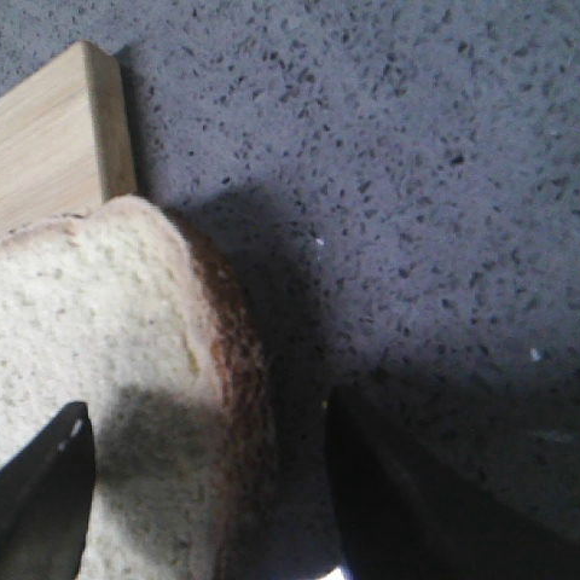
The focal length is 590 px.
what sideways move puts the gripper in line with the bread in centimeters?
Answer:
The lateral offset of the bread from the gripper fingertips is 2.3 cm left.
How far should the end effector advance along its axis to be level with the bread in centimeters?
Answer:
To be level with the bread, the gripper must still advance 2.5 cm.
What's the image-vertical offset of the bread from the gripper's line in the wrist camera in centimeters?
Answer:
The vertical component of the bread's offset from the gripper axis, in the wrist image, is 1.6 cm up.
